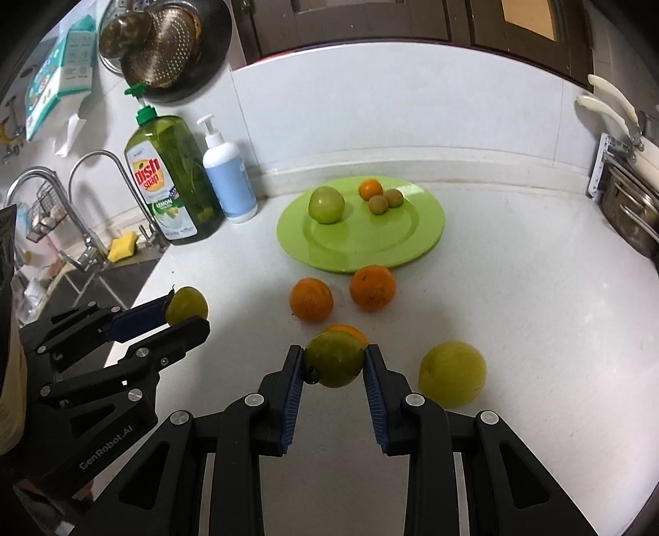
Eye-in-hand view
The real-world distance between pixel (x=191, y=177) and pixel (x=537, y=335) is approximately 0.486 meters.
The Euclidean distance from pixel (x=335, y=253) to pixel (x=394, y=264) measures 0.072 meters.
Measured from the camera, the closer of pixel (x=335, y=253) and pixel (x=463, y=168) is pixel (x=335, y=253).
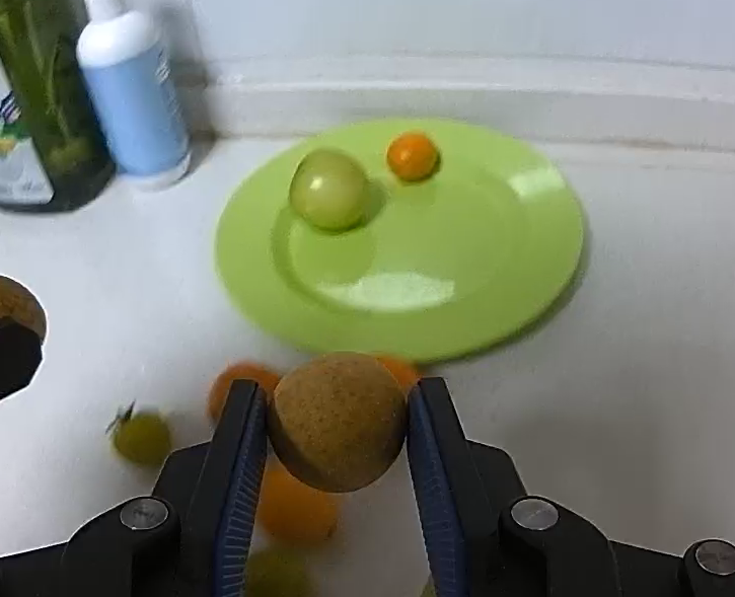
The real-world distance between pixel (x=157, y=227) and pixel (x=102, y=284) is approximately 0.061 meters.
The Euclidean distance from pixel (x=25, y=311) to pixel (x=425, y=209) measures 0.292 meters.
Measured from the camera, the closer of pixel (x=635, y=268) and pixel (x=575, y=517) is pixel (x=575, y=517).
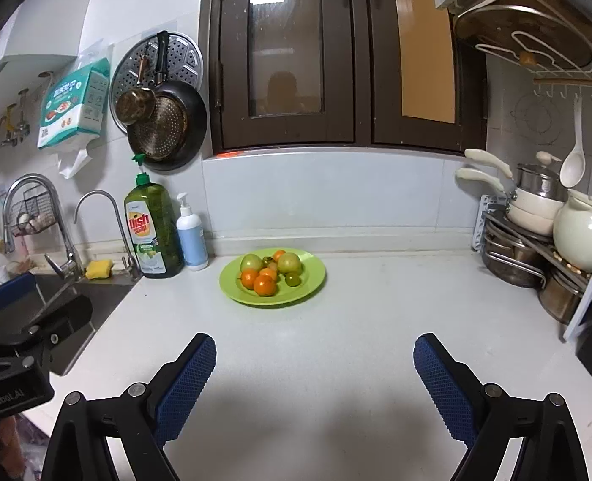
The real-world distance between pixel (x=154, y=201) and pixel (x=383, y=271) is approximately 0.530 meters.
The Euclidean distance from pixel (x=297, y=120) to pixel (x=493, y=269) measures 0.610 meters.
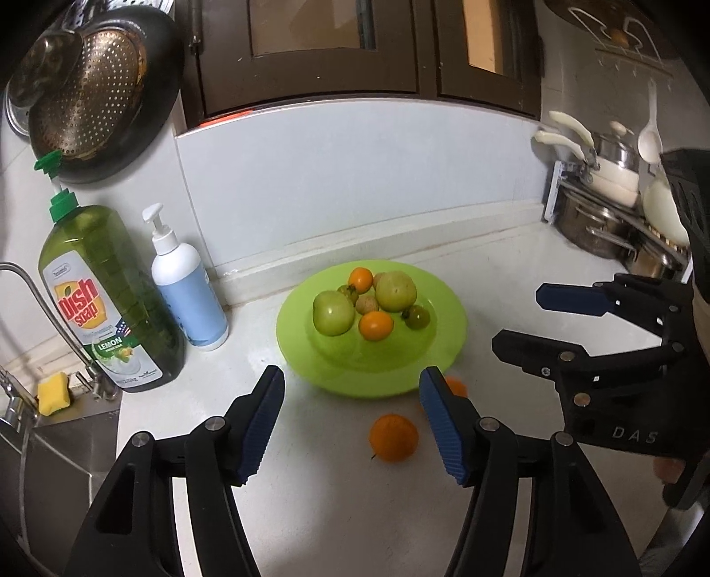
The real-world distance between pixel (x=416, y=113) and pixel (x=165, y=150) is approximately 0.336 meters.
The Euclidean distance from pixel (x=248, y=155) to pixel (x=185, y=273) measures 0.158 meters.
